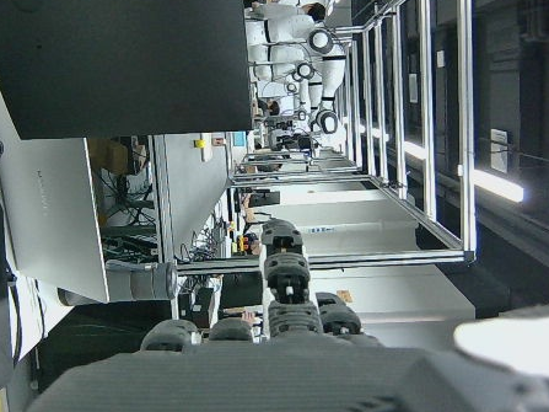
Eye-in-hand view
- From where this photo was taken, how far away is the spot at (87, 86), in cm? No need to be exact.
- 68 centimeters.
- From where this photo was taken, how far away is the spot at (92, 396), in cm? No need to be exact.
- 9 centimeters.
- From where this photo was taken, how far away is the spot at (80, 267), in cm? No need to be exact.
- 84 centimeters.
- From where this photo was taken, how far away is the spot at (7, 68), in cm? No need to be exact.
- 68 centimeters.
- From where this photo was taken, how far away is the spot at (52, 201), in cm? No need to be exact.
- 82 centimeters.
- From where this photo was taken, how far away is the spot at (242, 87), in cm? No need to be exact.
- 68 centimeters.
